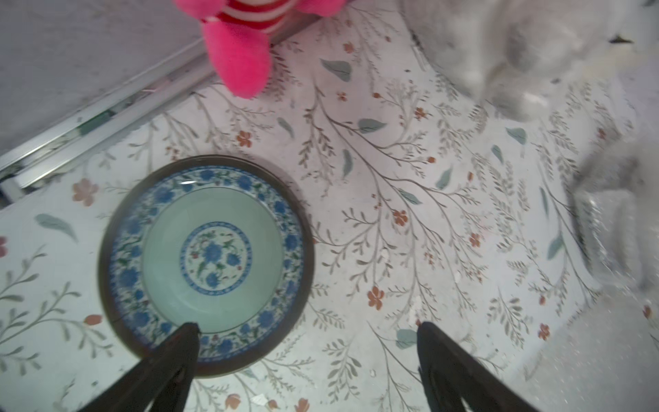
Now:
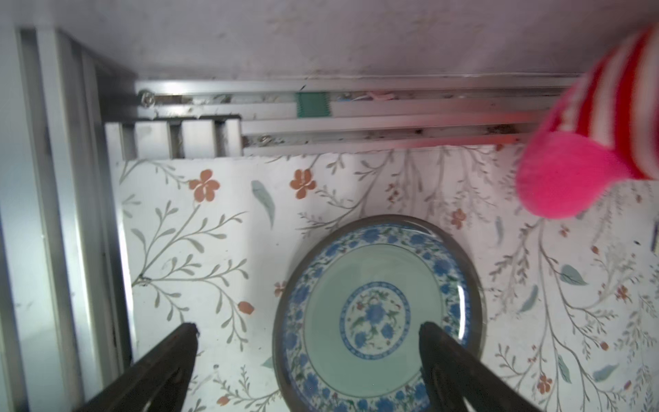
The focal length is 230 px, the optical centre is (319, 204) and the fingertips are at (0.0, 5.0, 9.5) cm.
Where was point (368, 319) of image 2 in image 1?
[209, 260]
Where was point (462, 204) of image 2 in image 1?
[241, 126]
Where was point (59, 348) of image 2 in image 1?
out of view
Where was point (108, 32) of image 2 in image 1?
out of view
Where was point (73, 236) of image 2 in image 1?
out of view
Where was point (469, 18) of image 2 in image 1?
out of view
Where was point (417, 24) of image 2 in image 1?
[101, 16]
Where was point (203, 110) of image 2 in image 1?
out of view
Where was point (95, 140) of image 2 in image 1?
out of view
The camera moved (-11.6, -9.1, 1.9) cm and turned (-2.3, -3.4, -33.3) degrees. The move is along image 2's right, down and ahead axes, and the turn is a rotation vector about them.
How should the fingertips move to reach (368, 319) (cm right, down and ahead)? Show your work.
Match in image 1: (209, 260)
Lens distortion: small
With the camera's turn undone = (209, 260) rotated by (2.3, 3.4, 33.3) degrees = (215, 186)
Disparity in x = 215 - 368 = -153 px
Pixels from centre = 215 - 319 = -104 px
Depth = (focal length * move right - pixels from centre * move ahead) / disparity = (230 * (-11.6) - (-104) * 1.9) / (-153) = (-2668 - (-197.6)) / (-153) = -2470.4 / (-153) = 16.1 cm
Right of the camera ~ 3.5 cm
Down from the camera ~ 7.6 cm
Offset = (right, down, depth) - fingertips = (3.5, 7.6, 16.1) - (0.0, 5.0, 9.5) = (3.5, 2.6, 6.6) cm
Is that point where the fingertips would close? no
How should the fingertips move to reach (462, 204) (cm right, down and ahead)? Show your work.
Match in image 1: (241, 126)
Lens distortion: small
With the camera's turn undone = (241, 126) rotated by (2.3, 3.4, 33.3) degrees = (312, 90)
Disparity in x = 312 - 462 = -150 px
Pixels from centre = 312 - 319 = -7 px
Depth = (focal length * move right - pixels from centre * move ahead) / disparity = (230 * (-11.6) - (-7) * 1.9) / (-150) = (-2668 - (-13.3)) / (-150) = -2654.7 / (-150) = 17.7 cm
Right of the camera = (x - centre x) * depth / focal length = (462 - 319) * 17.7 / 230 = 11.0 cm
Down from the camera = (y - centre y) * depth / focal length = (204 - 204) * 17.7 / 230 = 0.0 cm
Offset = (right, down, depth) - fingertips = (11.0, 0.0, 17.7) - (0.0, 5.0, 9.5) = (11.0, -5.0, 8.2) cm
Is that point where the fingertips would close? no
